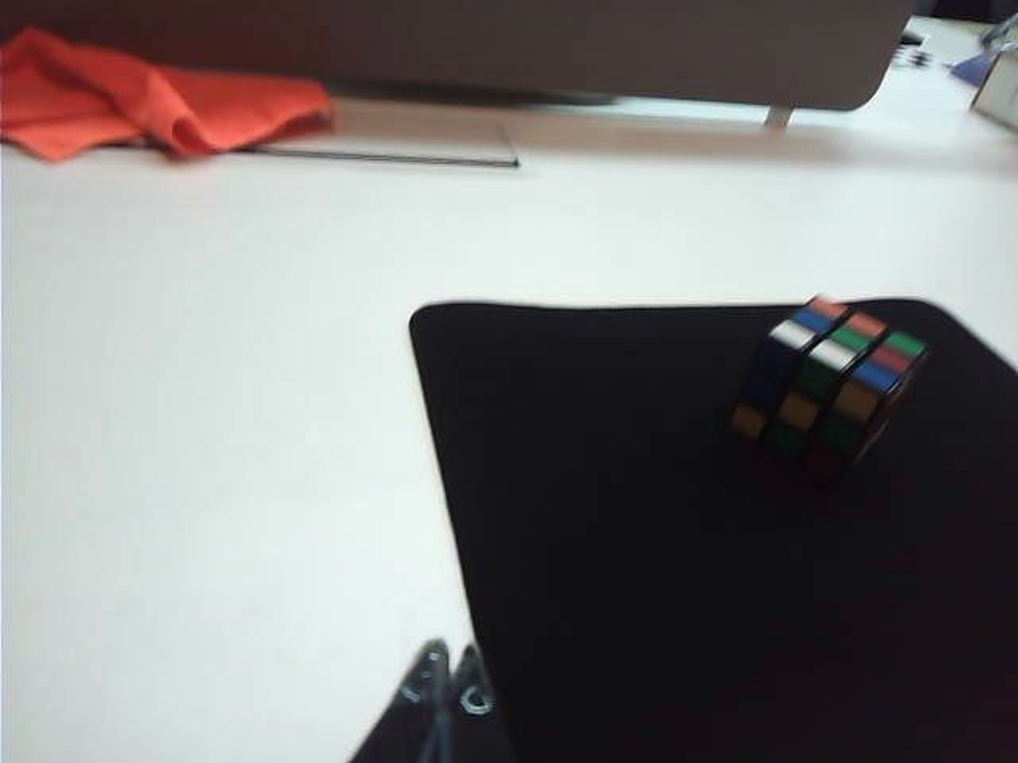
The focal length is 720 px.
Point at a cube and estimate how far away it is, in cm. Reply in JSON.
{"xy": [832, 369], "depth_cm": 31.0}
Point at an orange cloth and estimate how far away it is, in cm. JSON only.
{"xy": [72, 99], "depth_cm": 53.4}
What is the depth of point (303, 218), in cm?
47.1
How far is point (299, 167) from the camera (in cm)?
52.9
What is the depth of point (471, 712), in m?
0.082
